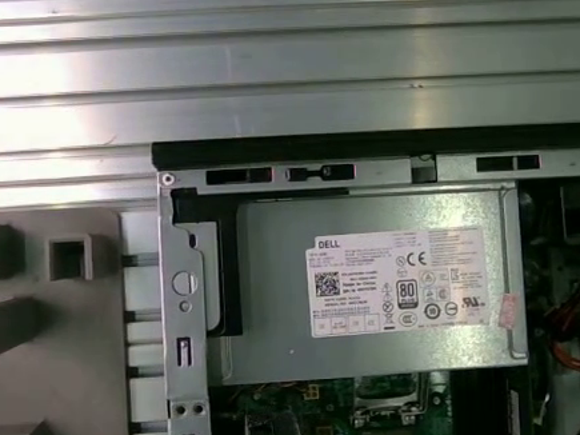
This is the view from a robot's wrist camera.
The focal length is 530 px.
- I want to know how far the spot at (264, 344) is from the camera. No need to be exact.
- 0.22 meters.
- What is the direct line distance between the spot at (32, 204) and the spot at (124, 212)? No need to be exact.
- 0.07 meters.
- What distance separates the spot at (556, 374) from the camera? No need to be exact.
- 0.39 meters.
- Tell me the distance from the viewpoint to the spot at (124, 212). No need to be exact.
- 0.37 meters.
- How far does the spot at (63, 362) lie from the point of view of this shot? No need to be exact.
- 0.36 meters.
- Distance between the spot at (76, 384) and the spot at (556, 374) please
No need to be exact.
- 0.34 meters.
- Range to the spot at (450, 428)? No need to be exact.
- 0.37 meters.
